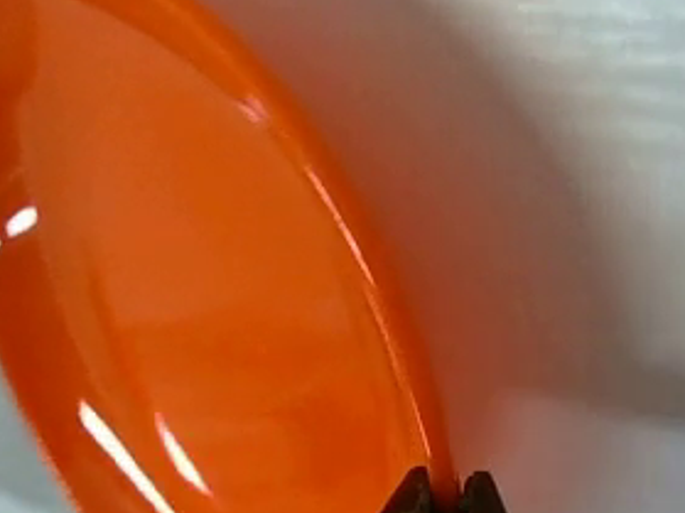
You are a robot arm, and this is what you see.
Operator: Need depth of the point at (x=465, y=67) from the camera. (in millimeters) Digits only.
Robot: 144
Operator: How far is the point at (x=681, y=227) from the point at (x=565, y=197), in millimeters? Digits only.
Robot: 18
Operator: The point at (x=565, y=197) — depth, in millimeters? Digits only.
Robot: 141
Operator: Which of the point at (x=445, y=136) and the point at (x=681, y=227) is at the front, depth-wise?
Robot: point at (x=681, y=227)
Operator: i need the depth for the point at (x=261, y=35)
(in millimeters) Digits only.
Robot: 168
Operator: Q: distance between the point at (x=286, y=89) and the point at (x=445, y=136), in millimeters? Digits only.
Robot: 29
Operator: what is distance of the point at (x=575, y=337) to the camera
(in millimeters) Digits only.
Robot: 150
